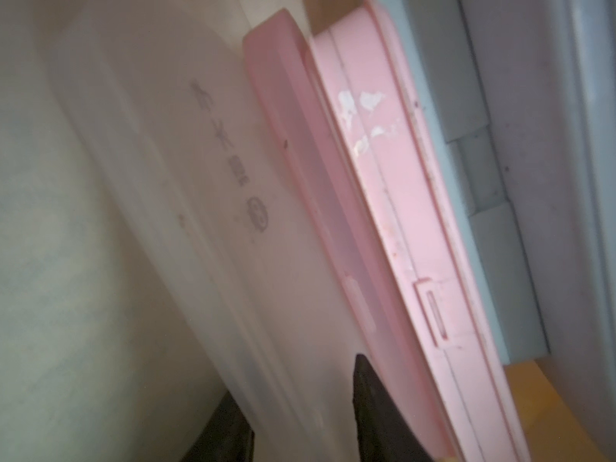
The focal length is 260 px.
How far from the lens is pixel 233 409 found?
0.070m

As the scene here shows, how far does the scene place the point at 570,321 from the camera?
0.342ft

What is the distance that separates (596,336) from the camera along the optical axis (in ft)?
0.309

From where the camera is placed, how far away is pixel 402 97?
0.079m

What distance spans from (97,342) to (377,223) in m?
0.087

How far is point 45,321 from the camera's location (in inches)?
2.19

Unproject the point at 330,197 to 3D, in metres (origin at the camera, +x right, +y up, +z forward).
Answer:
(0.008, 0.012, 0.096)

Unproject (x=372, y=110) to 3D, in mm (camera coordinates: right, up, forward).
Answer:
(20, 35, 80)

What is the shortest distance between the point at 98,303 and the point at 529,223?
0.480 feet

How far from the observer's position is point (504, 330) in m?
0.131

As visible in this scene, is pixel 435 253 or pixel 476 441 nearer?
pixel 435 253

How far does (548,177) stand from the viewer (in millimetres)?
85

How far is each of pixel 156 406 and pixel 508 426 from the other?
13.9cm

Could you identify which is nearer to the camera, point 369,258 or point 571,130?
point 571,130

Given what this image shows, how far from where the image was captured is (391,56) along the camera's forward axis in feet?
0.251

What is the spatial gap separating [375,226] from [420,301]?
0.107 ft

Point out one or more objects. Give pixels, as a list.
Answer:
- pencil case (190, 208)

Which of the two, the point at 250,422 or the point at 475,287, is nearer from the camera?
the point at 250,422
